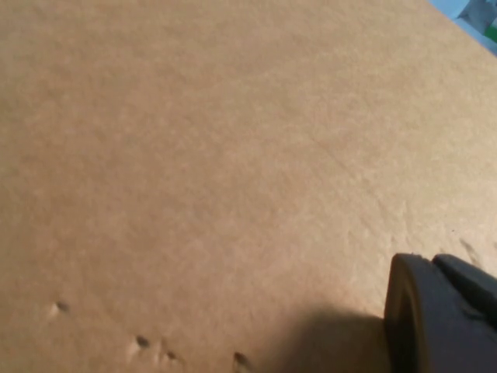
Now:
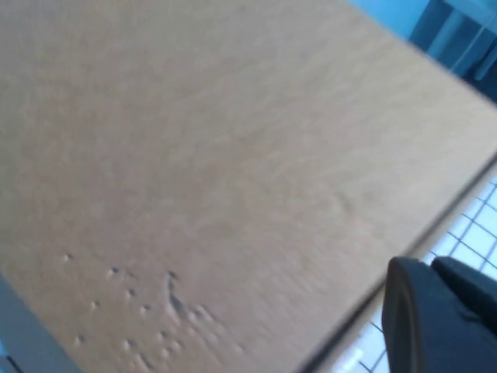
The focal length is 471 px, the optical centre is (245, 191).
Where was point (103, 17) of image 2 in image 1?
out of view
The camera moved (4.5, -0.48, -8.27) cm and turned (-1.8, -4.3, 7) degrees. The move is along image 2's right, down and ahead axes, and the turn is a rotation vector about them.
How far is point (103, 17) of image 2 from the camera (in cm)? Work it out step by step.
Same point in image 1: out of view, so can't triangulate
Estimated depth: about 30.6 cm
